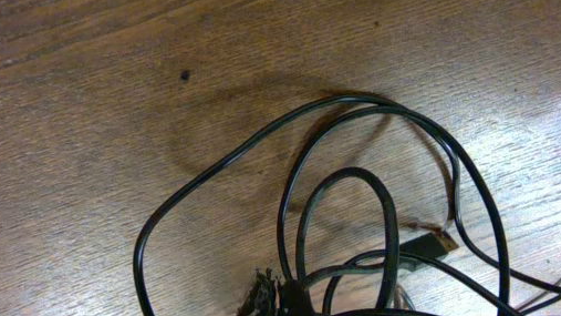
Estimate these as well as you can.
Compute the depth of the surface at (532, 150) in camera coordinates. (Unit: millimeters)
Around 184 millimeters.
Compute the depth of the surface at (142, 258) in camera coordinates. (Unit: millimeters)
Around 169 millimeters.
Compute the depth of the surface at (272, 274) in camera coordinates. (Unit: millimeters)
Around 187 millimeters.
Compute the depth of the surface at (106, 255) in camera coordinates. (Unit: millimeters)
Around 166 millimeters.
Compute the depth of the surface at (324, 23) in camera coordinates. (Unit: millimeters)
Around 143 millimeters.
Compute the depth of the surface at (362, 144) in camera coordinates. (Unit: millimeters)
Around 166 millimeters.
